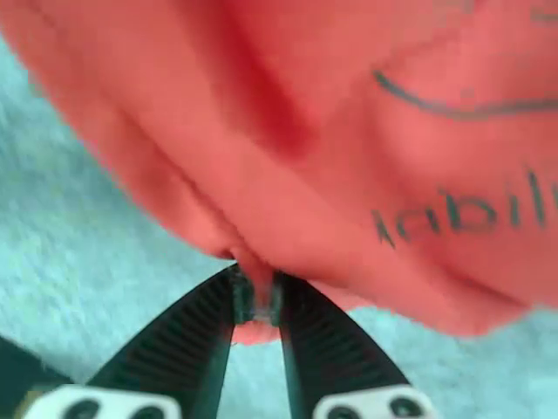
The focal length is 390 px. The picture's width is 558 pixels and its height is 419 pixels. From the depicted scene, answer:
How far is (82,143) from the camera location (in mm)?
146

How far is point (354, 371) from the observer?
0.277 feet

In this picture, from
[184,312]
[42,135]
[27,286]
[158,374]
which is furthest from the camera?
[27,286]

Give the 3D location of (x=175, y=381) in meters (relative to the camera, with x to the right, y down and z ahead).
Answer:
(-0.020, 0.036, 0.081)

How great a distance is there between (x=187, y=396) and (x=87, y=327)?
0.526 feet

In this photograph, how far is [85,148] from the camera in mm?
147

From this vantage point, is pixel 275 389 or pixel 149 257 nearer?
pixel 149 257

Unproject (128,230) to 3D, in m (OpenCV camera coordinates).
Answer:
(-0.063, 0.010, 0.170)

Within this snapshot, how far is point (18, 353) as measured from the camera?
22.7 cm

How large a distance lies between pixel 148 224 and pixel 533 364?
207mm

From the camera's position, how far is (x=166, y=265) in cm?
18.1

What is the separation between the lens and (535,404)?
9.01 inches

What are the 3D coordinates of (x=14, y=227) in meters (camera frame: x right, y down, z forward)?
(-0.112, 0.009, 0.172)

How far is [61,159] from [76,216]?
27mm

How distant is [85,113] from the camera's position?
130 mm

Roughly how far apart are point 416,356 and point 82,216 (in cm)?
17.8

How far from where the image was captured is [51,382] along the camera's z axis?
0.239 m

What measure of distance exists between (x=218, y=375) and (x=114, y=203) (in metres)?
0.094

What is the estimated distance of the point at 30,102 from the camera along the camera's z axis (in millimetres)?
138

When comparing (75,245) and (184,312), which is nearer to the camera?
(184,312)

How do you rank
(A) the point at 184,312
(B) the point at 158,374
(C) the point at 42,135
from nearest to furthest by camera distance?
1. (B) the point at 158,374
2. (A) the point at 184,312
3. (C) the point at 42,135

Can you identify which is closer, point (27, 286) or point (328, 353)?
point (328, 353)

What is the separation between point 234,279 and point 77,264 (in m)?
0.100
